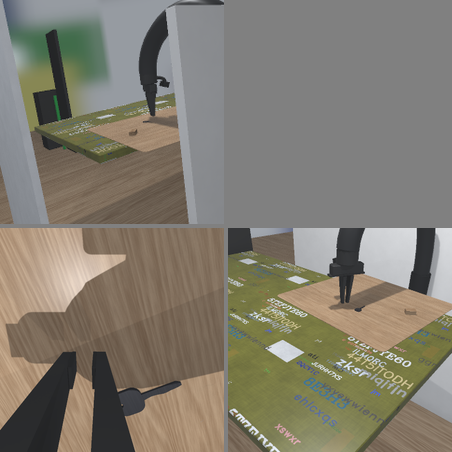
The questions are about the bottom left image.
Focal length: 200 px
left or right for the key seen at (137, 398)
Right.
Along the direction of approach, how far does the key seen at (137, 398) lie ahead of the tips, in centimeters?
1.2 centimeters.
